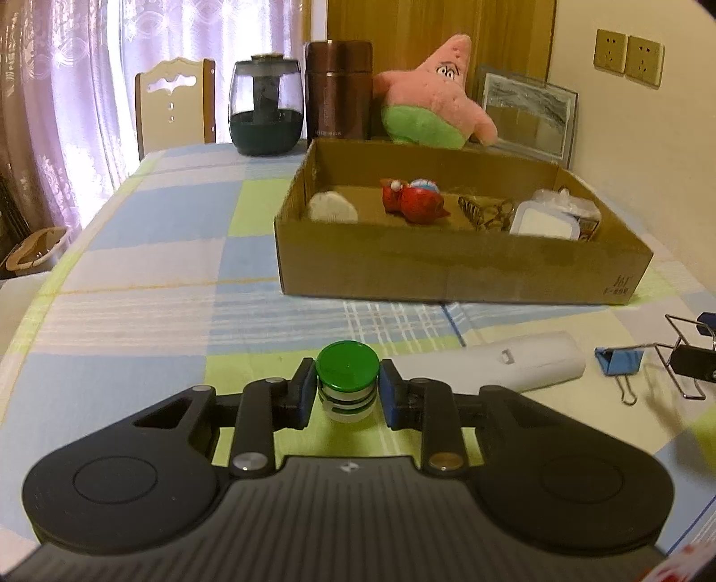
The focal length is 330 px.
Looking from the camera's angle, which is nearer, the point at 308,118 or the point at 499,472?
the point at 499,472

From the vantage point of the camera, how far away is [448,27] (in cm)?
47.5

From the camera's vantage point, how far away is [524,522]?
1.54 inches

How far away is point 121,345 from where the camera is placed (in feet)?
0.65

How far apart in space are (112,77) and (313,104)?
1.21 m

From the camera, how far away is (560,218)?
9.95 inches

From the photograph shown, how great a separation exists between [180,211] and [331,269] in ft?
0.75

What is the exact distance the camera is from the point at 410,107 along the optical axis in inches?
18.80

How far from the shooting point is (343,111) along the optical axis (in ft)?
1.56

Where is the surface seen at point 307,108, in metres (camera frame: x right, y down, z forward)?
(-0.066, -0.285, 0.486)

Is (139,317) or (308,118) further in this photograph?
(308,118)

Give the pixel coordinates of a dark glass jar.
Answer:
(265, 110)

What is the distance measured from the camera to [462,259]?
223mm

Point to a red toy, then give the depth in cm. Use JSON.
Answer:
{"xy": [414, 202], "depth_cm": 31.9}

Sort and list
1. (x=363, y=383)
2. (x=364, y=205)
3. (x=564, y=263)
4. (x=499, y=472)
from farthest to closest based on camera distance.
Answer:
1. (x=364, y=205)
2. (x=564, y=263)
3. (x=363, y=383)
4. (x=499, y=472)

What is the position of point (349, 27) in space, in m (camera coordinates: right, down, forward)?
(0.002, -0.452, 0.462)

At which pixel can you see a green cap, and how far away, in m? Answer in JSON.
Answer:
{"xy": [348, 381], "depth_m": 0.139}

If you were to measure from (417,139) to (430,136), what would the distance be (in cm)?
2.6

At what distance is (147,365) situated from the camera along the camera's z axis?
190 mm

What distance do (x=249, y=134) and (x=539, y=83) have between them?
565mm

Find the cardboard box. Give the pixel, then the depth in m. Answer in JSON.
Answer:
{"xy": [448, 273], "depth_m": 0.232}
